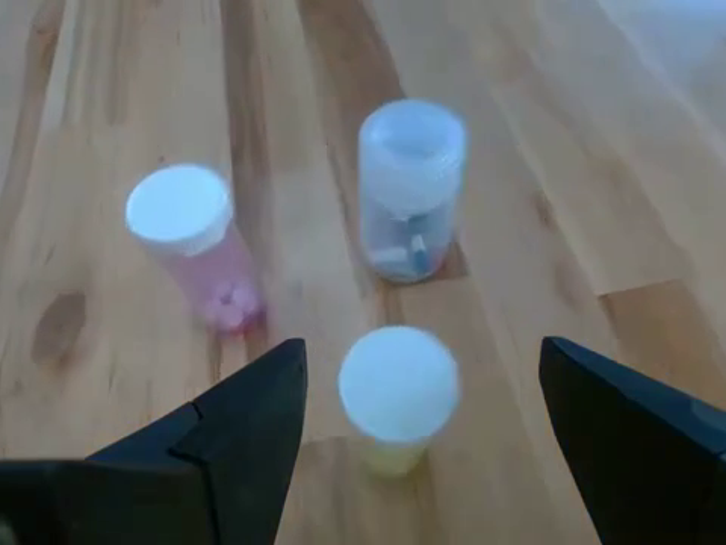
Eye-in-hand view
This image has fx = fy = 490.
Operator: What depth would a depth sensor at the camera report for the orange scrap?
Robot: Not in view
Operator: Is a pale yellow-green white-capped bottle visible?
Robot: Yep
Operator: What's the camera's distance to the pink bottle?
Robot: 12.7 cm
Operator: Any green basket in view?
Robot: Nope
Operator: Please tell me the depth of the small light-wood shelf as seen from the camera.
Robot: Not in this picture
